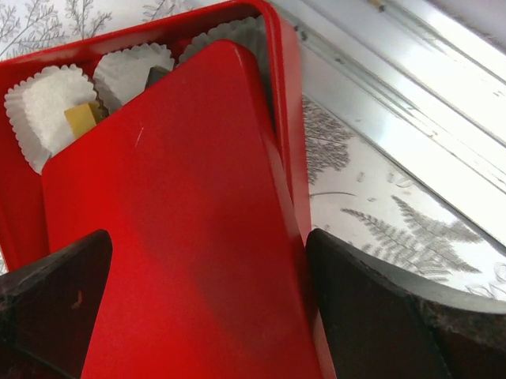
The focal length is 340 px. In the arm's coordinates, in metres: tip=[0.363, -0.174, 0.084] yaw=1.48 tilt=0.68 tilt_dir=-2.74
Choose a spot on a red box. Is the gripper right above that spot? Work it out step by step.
Red box: at (10, 181)
Going straight down, the gripper lands at: (209, 234)
Gap right in the picture ≈ -0.147 m
Gap up in the picture ≈ 0.007 m
Picture right, in the arm's axes = (cos(yaw), sin(yaw)) = (cos(1.48), sin(1.48)) = (0.091, 0.996)
Picture up, in the arm's axes = (-sin(yaw), cos(yaw)) = (-0.996, 0.091)
Move = gap right · picture right + gap up · picture up = -0.147 · (0.091, 0.996) + 0.007 · (-0.996, 0.091) = (-0.020, -0.146) m
Target = tip + move = (0.363, -0.174) + (-0.020, -0.146) = (0.343, -0.320) m
Length of the move = √((-0.020)² + (-0.146)²) = 0.147 m
Lined up (within 0.02 m)? 0.147 ≥ 0.02, so no
